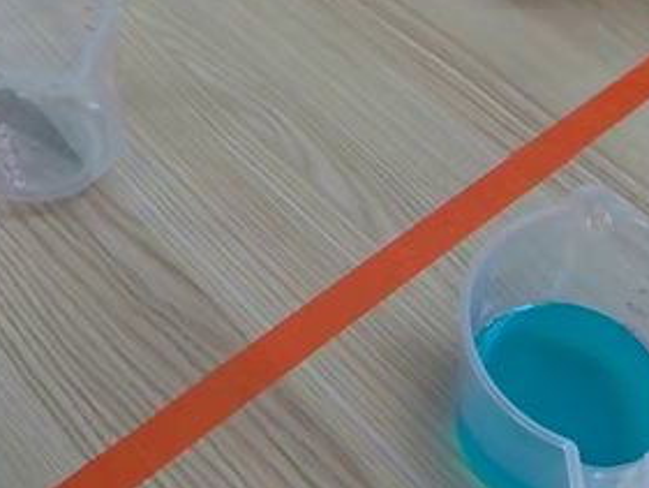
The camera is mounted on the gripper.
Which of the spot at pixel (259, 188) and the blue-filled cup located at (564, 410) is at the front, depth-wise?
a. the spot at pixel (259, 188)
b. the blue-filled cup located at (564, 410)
b
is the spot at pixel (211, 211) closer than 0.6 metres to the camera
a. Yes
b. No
a
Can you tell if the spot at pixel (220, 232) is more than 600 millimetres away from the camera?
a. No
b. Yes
a
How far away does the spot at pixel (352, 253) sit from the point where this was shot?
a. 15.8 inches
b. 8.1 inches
a
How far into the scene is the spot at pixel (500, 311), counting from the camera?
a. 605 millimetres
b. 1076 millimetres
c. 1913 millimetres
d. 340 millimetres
d
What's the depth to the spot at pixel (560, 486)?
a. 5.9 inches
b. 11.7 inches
b
